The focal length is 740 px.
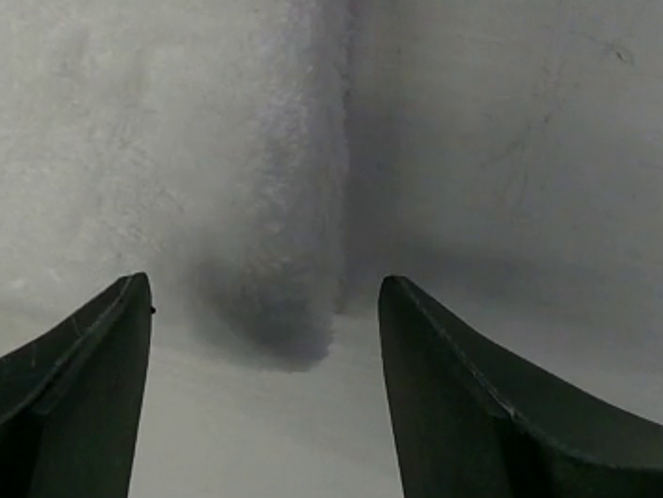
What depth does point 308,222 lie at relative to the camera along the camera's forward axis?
0.15 meters

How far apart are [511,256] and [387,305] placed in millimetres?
32

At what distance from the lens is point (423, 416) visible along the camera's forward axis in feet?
0.36

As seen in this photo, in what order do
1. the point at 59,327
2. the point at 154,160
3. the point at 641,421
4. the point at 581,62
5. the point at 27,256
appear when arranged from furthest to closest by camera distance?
the point at 27,256 > the point at 154,160 > the point at 581,62 > the point at 59,327 > the point at 641,421

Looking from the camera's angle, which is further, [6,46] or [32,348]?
[6,46]

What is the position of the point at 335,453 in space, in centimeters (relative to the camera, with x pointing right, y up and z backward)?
(0.1, -5.4, -20.0)

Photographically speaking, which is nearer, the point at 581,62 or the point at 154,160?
the point at 581,62

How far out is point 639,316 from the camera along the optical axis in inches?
6.06

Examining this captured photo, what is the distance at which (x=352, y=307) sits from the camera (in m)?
0.18

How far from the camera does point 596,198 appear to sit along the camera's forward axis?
0.14 m

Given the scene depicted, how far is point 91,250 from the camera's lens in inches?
6.65

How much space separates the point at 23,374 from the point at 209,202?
0.231 feet

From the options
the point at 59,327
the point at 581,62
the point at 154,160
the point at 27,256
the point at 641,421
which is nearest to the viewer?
the point at 641,421

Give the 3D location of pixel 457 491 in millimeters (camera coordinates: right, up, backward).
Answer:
(15, -29, -92)

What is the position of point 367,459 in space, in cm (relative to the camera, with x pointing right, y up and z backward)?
(0.9, -5.5, -19.8)

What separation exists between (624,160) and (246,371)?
10.7 centimetres

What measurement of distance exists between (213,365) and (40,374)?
11.0 cm

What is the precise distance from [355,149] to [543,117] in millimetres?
38

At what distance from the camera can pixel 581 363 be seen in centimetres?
16.3

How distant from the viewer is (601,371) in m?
0.16

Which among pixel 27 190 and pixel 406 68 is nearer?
pixel 406 68

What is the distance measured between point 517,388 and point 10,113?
0.12 m

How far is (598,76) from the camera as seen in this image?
5.29 inches
